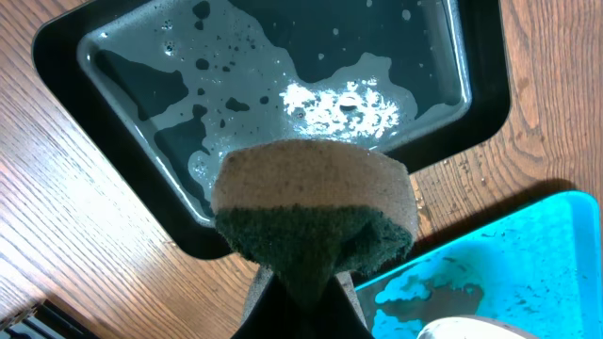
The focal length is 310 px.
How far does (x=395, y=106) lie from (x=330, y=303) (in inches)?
8.20

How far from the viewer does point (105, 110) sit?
8.38 inches

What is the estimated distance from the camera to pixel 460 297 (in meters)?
0.36

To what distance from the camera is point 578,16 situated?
23.8 cm

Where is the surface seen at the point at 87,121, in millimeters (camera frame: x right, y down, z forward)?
(-136, -31, 191)

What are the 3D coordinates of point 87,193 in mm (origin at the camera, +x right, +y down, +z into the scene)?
(-178, 19, 250)

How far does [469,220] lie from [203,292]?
0.28m

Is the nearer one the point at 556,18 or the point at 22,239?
the point at 556,18

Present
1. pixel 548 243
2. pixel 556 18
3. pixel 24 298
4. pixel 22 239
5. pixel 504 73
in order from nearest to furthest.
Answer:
pixel 504 73 → pixel 556 18 → pixel 22 239 → pixel 24 298 → pixel 548 243

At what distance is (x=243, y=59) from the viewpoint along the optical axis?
8.55 inches

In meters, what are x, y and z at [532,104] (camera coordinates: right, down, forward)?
(0.203, -0.058, 0.267)

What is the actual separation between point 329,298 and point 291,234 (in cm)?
1.7

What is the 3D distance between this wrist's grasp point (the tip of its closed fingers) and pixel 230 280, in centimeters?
23.8

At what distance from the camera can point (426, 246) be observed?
0.32m

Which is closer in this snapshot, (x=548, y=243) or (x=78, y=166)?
(x=78, y=166)

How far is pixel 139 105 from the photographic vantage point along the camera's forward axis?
0.22 meters

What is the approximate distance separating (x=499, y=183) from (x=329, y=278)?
0.29 metres

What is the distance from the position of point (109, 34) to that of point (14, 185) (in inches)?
5.87

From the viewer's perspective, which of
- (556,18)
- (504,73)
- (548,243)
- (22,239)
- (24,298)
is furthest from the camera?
(548,243)

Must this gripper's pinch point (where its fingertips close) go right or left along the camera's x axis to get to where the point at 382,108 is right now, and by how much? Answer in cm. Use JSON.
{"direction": "right", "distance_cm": 6.5}

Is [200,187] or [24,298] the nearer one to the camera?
[200,187]

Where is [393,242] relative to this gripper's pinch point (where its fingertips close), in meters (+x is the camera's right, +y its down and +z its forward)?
(0.027, -0.013, -0.007)

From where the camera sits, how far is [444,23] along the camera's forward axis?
0.22 m

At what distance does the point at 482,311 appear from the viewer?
37.7 centimetres

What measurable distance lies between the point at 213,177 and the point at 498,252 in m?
0.32

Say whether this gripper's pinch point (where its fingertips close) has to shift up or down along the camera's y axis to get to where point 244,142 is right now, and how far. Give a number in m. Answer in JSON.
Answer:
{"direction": "up", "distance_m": 0.056}

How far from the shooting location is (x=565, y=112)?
274mm
